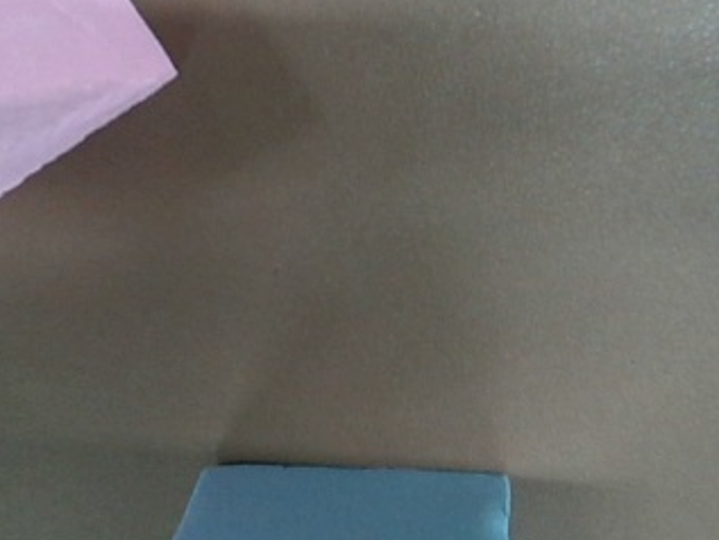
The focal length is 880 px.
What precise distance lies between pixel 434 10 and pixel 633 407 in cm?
8.0

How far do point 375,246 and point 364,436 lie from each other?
38 mm

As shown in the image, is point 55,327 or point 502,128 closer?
point 502,128

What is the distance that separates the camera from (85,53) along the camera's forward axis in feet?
0.411

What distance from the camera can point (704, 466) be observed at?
161 millimetres

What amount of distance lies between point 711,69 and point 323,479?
10.0cm

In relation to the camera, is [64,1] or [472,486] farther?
[472,486]

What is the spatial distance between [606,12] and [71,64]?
3.32 inches

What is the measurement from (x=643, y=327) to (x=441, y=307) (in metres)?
0.037

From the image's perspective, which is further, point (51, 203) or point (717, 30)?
point (51, 203)

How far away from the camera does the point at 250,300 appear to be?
16.4 cm

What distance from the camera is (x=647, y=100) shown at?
14.6 centimetres

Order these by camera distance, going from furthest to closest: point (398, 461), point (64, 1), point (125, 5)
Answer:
1. point (398, 461)
2. point (125, 5)
3. point (64, 1)

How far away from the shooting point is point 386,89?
0.494ft

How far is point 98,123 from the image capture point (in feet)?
0.502

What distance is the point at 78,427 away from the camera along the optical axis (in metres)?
0.176

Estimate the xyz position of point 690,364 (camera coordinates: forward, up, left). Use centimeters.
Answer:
(15.7, -1.7, -6.0)

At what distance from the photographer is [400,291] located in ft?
0.525

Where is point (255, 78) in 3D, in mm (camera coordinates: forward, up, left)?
(153, 33, 18)

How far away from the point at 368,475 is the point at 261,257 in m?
0.046

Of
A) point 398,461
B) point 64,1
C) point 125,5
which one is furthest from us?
point 398,461

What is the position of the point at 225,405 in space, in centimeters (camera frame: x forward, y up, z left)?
(17.0, -2.6, 2.5)

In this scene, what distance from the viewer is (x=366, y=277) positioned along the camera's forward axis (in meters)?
0.160
